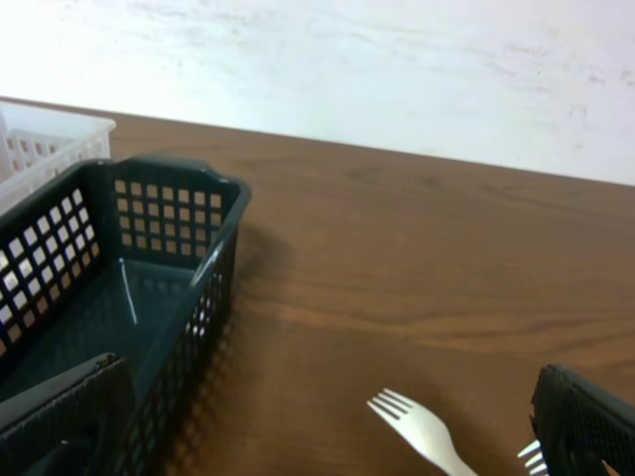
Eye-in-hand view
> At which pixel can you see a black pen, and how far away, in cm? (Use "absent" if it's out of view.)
absent
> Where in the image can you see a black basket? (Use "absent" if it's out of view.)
(109, 286)
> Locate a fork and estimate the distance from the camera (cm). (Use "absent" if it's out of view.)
(423, 427), 24.9 centimetres
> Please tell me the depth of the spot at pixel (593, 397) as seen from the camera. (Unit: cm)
7.5
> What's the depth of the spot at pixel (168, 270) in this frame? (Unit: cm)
34.8
